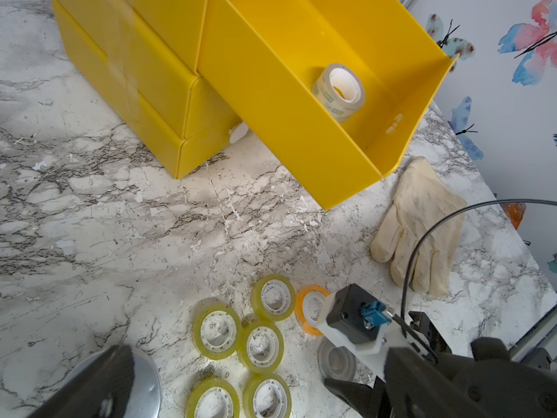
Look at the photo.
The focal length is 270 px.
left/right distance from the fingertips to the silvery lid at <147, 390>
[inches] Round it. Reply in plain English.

Best guess: 3 inches to the left.

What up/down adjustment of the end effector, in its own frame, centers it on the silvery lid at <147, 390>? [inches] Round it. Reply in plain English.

Estimate: 3 inches down.

